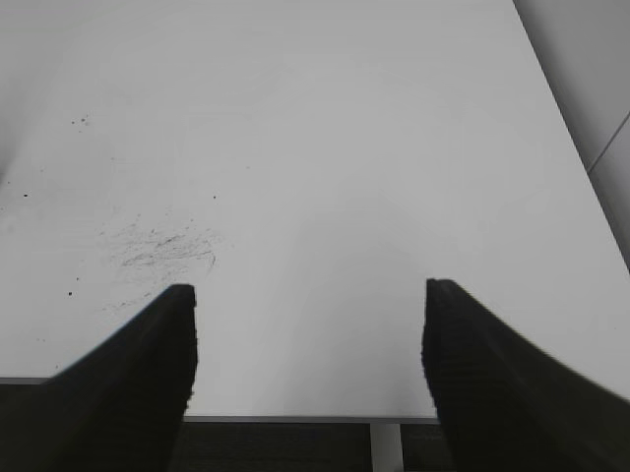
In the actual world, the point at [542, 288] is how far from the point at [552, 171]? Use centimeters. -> 13.4
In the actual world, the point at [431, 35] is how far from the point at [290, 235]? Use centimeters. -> 33.9
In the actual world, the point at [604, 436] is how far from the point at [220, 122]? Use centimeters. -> 47.4
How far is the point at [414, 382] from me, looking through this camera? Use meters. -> 0.345
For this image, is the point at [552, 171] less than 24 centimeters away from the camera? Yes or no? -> no
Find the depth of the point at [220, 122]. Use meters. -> 0.498
